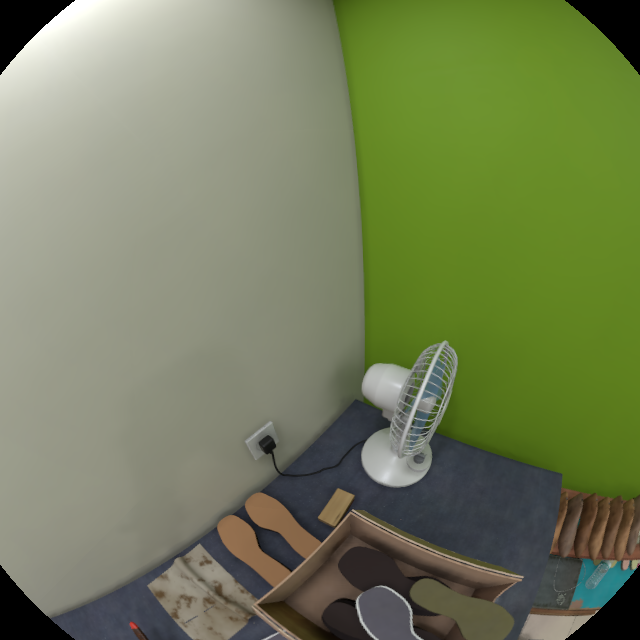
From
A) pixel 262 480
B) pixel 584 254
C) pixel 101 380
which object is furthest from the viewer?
pixel 262 480

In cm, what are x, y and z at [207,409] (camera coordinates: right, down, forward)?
(-21.0, 16.7, 39.9)

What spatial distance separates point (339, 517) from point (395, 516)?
0.465ft

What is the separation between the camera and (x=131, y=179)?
21.4 centimetres

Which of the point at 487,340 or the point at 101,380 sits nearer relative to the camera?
the point at 101,380

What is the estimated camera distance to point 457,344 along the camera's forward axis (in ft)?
1.969

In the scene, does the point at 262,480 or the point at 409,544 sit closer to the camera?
the point at 409,544

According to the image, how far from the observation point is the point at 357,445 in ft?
2.180

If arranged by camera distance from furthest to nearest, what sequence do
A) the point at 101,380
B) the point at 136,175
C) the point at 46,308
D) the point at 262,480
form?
the point at 262,480
the point at 101,380
the point at 136,175
the point at 46,308

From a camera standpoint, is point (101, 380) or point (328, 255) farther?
point (328, 255)

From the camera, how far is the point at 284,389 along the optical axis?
1.832ft

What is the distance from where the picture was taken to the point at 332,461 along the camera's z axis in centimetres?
62.3

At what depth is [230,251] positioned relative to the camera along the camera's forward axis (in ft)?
1.218

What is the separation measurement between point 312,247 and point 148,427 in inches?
19.02

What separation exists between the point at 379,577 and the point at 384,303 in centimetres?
69.4

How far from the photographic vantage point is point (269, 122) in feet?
1.119

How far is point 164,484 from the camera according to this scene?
33.4 centimetres

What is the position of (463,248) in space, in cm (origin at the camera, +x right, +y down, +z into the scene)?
(34.2, -17.0, 49.2)

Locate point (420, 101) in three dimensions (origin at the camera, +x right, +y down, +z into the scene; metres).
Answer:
(0.239, -0.519, 0.375)

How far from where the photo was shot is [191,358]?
1.174 feet

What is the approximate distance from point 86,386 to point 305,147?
1.914 ft

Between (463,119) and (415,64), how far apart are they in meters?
0.196

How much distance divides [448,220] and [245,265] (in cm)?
46.4
